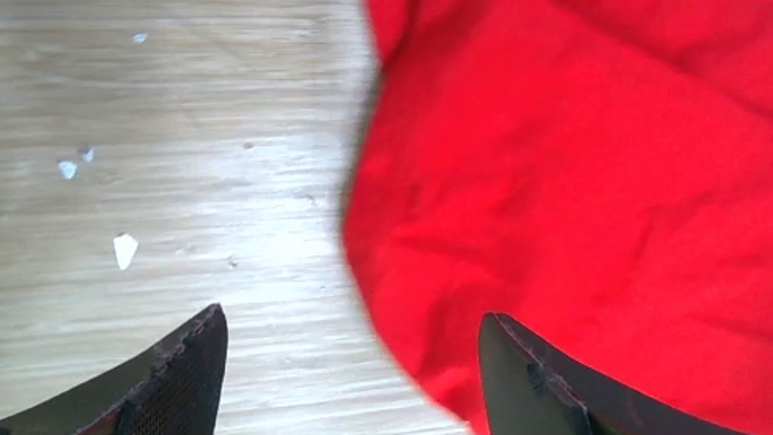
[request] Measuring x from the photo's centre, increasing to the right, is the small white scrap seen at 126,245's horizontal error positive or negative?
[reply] negative
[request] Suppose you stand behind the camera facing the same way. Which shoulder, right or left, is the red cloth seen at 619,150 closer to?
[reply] right
